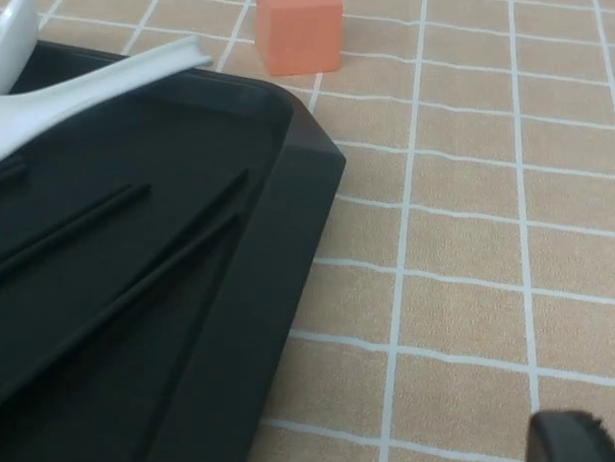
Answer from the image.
- Relative to the camera, is the spot at pixel 539,396 nearer than the spot at pixel 39,115?
= yes
- Relative to the camera, is the spot at pixel 493,351 nearer than the spot at pixel 525,149?
= yes
- Relative to the camera, is the spot at pixel 423,264 nearer than the spot at pixel 549,127?
= yes
- How far back from the lens is the spot at pixel 9,130? (in cm) Number only.
= 36.5
- Next, the distance between the spot at pixel 9,130 and the spot at pixel 549,127. (in cm) Number only.
= 24.5
- Straight-line distance, the spot at pixel 39,115 to the spot at pixel 423,264? (in cm) Number only.
= 16.8
